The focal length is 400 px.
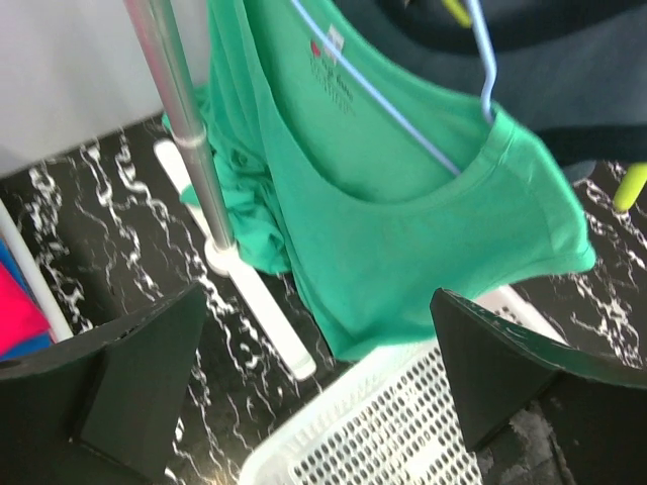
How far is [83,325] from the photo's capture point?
0.48m

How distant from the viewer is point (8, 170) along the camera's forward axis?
1.750 ft

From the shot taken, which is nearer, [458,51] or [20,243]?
[458,51]

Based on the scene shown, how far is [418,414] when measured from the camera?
0.47m

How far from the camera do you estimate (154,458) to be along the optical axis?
10.4cm

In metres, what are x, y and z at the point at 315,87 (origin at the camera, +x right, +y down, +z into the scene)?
(-0.007, -0.122, 0.302)

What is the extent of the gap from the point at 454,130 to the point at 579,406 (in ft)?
0.54

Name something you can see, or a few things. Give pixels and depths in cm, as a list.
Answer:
- rack pole (187, 132): 27.6 cm
- white perforated basket (334, 425): 45.8 cm

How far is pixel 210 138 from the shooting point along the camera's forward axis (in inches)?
21.47

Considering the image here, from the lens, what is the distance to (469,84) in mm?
222

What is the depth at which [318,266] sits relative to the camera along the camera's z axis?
1.431 ft

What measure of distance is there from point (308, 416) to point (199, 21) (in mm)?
499

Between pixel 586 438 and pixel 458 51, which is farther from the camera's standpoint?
pixel 458 51

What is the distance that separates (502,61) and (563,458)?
188 mm

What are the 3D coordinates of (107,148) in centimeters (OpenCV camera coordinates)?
(-31.5, -14.2, 56.6)

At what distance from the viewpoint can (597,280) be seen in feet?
1.86

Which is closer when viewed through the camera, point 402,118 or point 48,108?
point 402,118

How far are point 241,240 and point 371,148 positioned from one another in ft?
0.80
